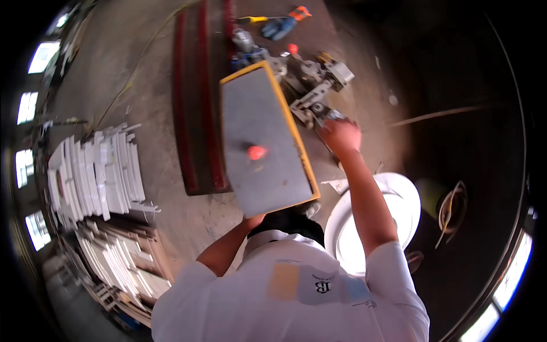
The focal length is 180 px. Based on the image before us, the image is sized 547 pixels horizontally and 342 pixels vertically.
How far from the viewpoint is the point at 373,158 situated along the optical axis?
1354 millimetres

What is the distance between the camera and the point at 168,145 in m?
1.47

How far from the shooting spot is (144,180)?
1.59 metres

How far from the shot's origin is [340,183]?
617mm

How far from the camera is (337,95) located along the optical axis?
543 millimetres

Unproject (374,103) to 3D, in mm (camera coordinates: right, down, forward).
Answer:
(872, -608, 1248)

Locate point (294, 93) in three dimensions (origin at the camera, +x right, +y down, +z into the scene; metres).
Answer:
(0.067, -0.261, 0.533)

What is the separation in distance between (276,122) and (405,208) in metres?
0.65

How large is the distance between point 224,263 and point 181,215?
1.38m

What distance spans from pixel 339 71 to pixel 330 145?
25.8cm

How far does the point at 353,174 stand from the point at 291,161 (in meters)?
0.17

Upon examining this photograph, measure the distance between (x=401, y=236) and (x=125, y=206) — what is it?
1.92 meters

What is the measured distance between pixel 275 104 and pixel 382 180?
522mm

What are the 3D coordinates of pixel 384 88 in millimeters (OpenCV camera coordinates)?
(973, -742, 1175)

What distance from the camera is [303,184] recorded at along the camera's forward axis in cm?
34.0

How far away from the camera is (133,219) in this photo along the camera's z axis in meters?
1.63

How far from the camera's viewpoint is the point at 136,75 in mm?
1348

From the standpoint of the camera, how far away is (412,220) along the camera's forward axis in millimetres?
584
